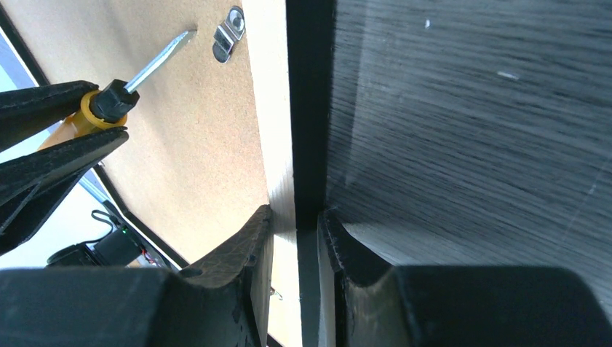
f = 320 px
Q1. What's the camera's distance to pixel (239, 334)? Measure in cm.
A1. 6.6cm

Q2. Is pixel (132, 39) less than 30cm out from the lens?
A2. Yes

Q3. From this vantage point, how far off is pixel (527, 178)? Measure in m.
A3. 0.079m

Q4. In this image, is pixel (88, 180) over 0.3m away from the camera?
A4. Yes

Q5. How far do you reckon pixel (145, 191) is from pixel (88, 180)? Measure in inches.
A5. 16.4in

